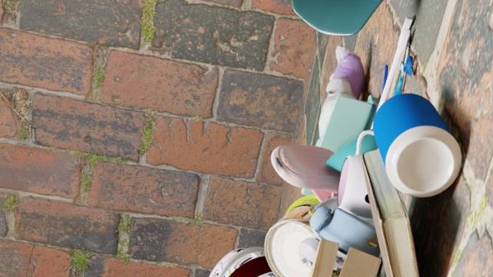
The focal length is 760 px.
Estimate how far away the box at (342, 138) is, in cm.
130.9
